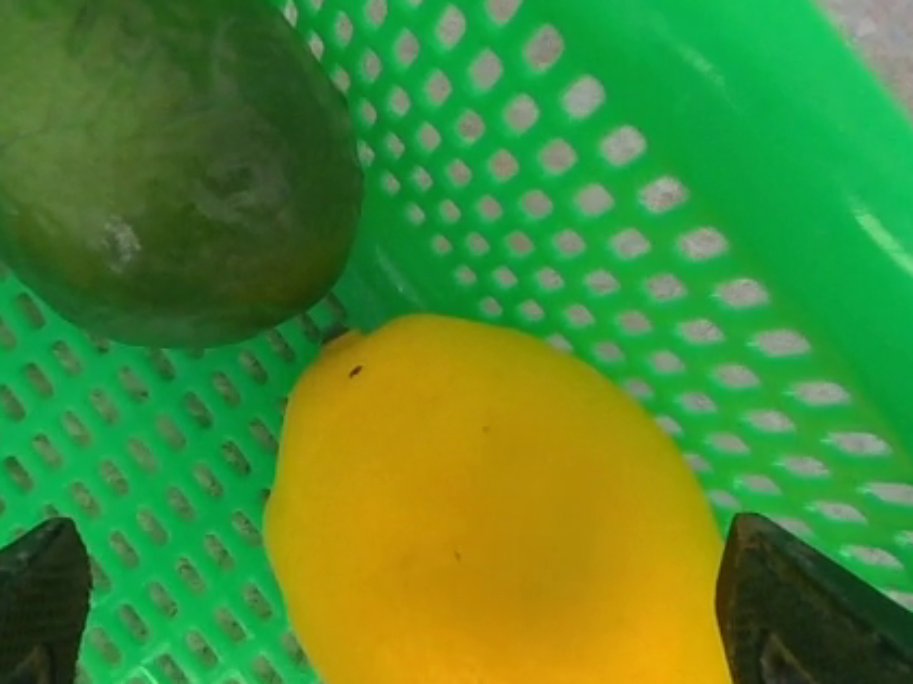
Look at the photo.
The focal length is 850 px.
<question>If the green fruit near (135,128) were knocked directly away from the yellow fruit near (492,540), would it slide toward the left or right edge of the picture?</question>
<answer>Left.</answer>
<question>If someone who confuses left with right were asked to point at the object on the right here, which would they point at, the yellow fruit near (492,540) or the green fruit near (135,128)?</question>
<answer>The green fruit.</answer>
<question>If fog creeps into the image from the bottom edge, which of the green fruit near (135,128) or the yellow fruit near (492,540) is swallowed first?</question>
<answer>The yellow fruit.</answer>
